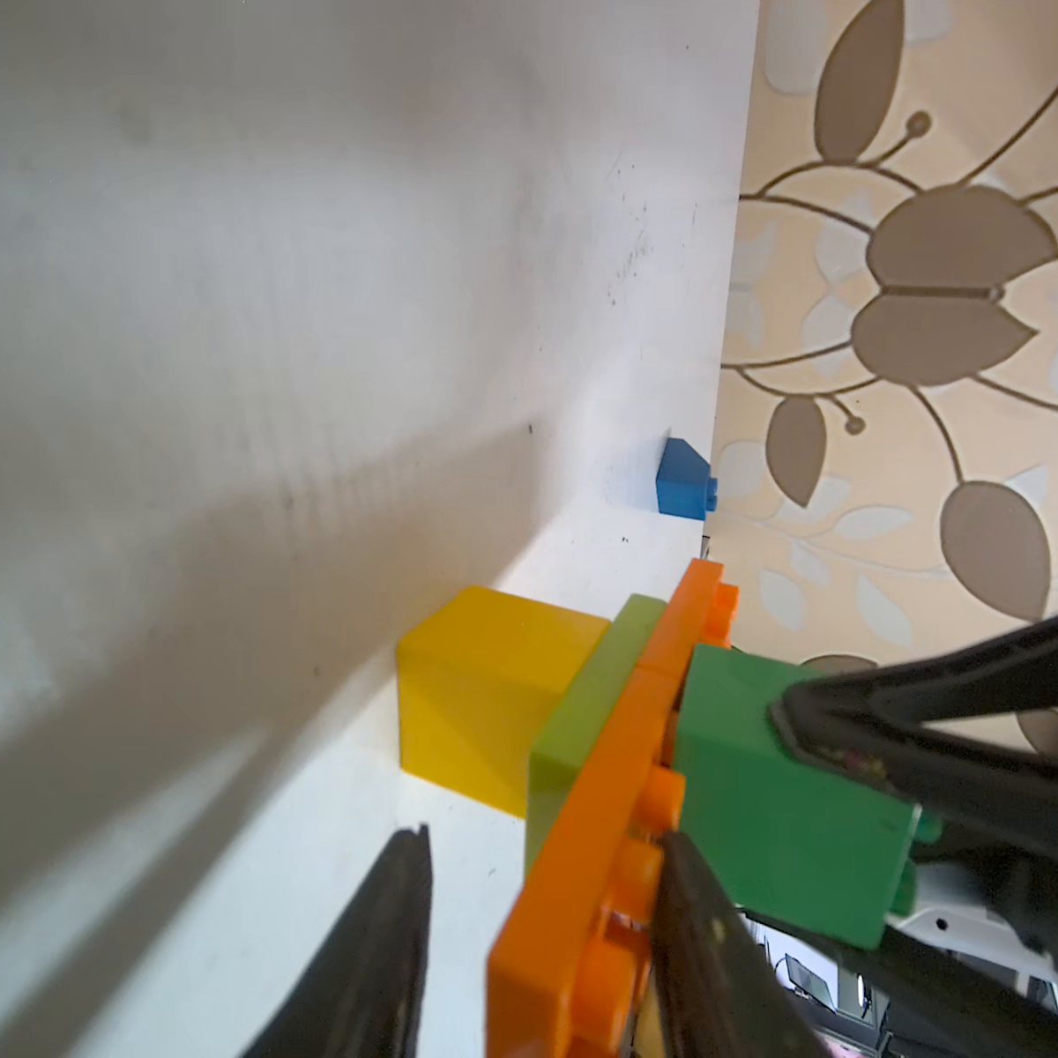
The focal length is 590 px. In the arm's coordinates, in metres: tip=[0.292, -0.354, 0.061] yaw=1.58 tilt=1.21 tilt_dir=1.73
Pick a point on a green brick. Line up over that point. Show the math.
Green brick: pixel (787, 814)
Going straight down, the gripper lands at: (327, 789)
Gap right in the image ≈ 0.021 m
Gap up in the image ≈ 0.002 m
Image right, in the arm's axes = (cos(yaw), sin(yaw)) = (cos(1.58), sin(1.58)) = (-0.009, 1.000)
Image up, in the arm's axes = (-sin(yaw), cos(yaw)) = (-1.000, -0.009)
Move = gap right × image right + gap up × image up = 0.021 × (-0.009, 1.000) + 0.002 × (-1.000, -0.009) = (-0.002, 0.021) m
Target = tip + move = (0.292, -0.354) + (-0.002, 0.021) = (0.290, -0.333) m
Distance to move = √((-0.002)² + 0.021²) = 0.021 m
Lined up already (within 0.02 m)? 0.021 ≥ 0.02, so no
